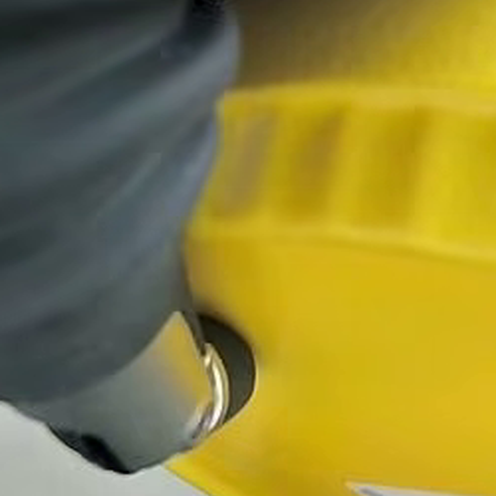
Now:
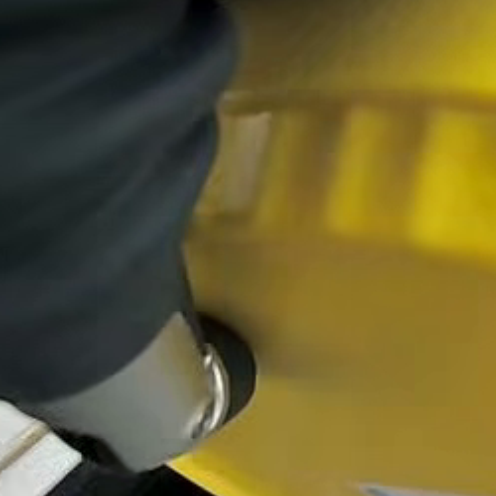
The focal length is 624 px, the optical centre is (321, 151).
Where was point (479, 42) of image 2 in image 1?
moved
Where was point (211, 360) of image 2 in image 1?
on the gripper
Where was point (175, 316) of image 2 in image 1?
on the gripper
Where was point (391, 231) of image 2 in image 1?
moved
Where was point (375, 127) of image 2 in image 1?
moved
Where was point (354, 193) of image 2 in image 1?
moved
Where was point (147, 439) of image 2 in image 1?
on the gripper
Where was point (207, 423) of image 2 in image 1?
on the gripper
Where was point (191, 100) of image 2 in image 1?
on the gripper
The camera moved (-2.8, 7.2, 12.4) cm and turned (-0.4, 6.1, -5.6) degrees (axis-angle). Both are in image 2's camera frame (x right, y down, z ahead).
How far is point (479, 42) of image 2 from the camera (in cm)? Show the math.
In image 1: it moved, so can't triangulate
Estimated depth ≈ 7.5 cm
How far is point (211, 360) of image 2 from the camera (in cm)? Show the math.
In image 1: it moves with the camera, so can't triangulate
Estimated depth ≈ 10.5 cm
